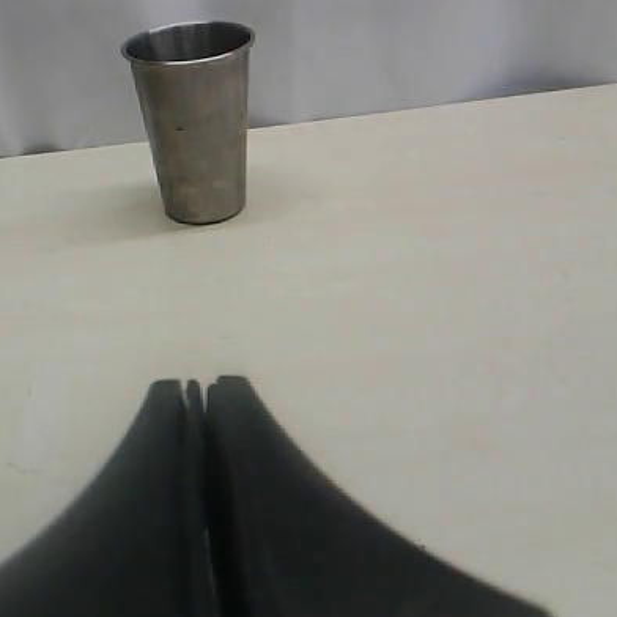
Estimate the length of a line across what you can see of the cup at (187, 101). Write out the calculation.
Actual span: about 13.7 cm
Endpoints: (187, 22), (187, 224)
Span in the image = 224 - 22 = 202 px
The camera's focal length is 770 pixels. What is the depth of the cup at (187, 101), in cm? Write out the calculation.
Depth = focal length * actual span / span in the image = 770 * 13.7 / 202 = 52.2 cm
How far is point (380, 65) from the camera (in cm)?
66.2
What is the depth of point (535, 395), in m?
0.375
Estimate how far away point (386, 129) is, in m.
0.644
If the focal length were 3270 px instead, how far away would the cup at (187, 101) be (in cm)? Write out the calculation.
Depth = focal length * actual span / span in the image = 3270 * 13.7 / 202 = 221.8 cm
